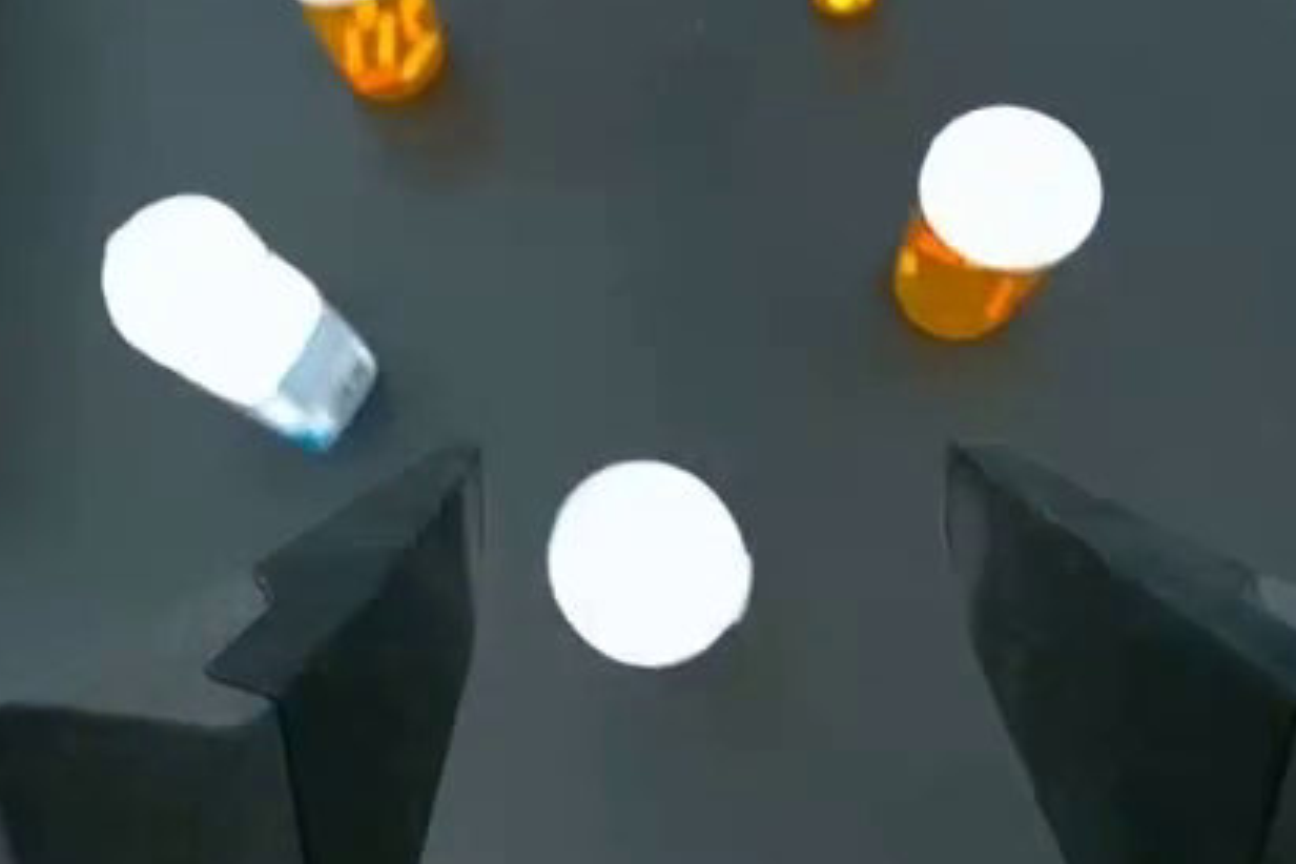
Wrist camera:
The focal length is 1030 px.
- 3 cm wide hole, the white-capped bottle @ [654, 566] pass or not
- no
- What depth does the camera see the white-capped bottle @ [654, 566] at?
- 23.8 cm
